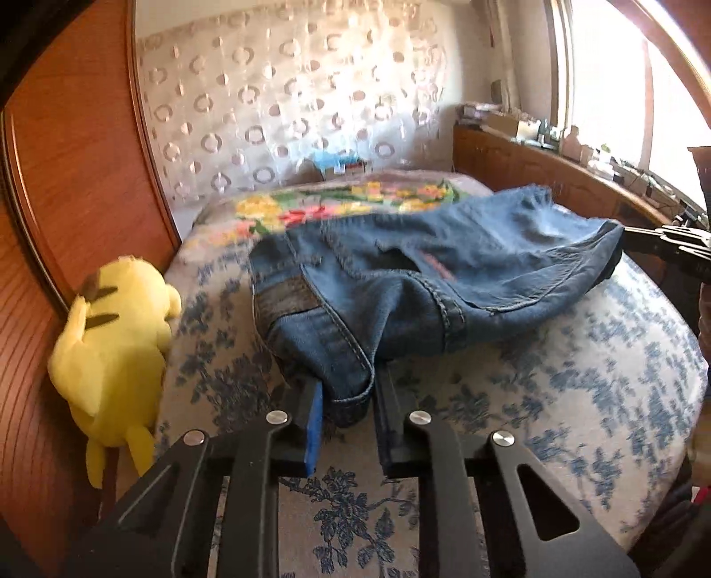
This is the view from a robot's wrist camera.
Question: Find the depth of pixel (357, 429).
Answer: 16.2 centimetres

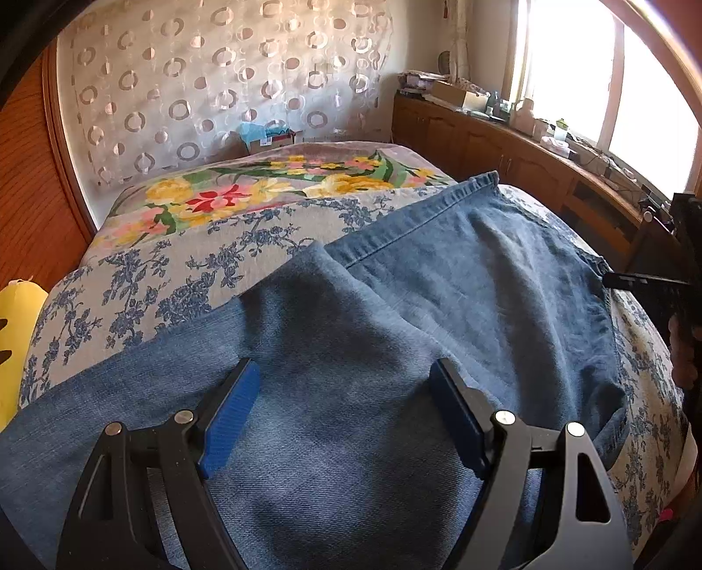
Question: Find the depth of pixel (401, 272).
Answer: 18.1 centimetres

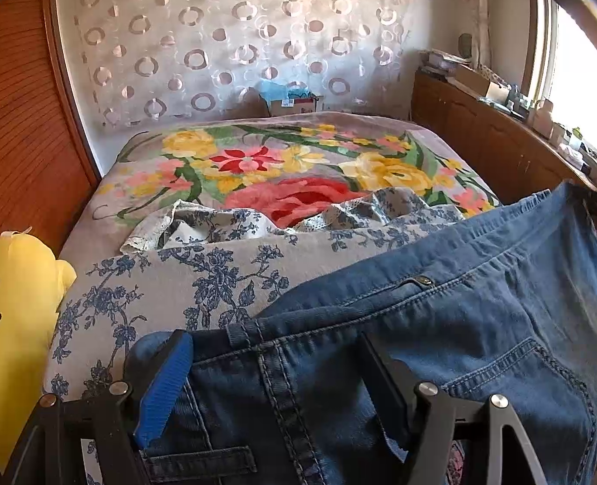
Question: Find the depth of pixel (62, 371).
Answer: 11.2 centimetres

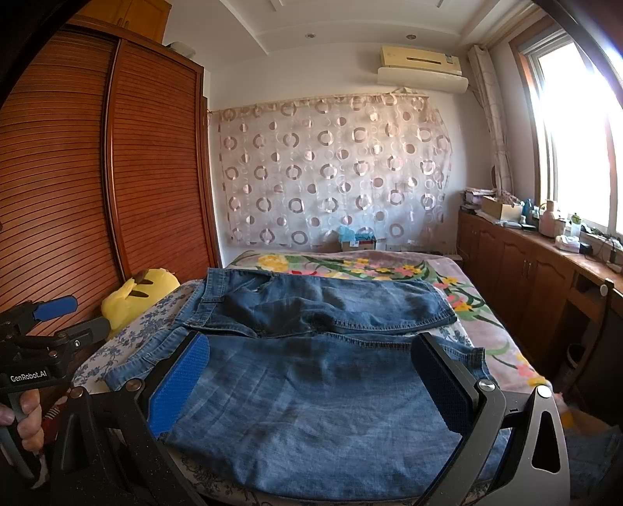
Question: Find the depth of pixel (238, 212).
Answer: 226.0 centimetres

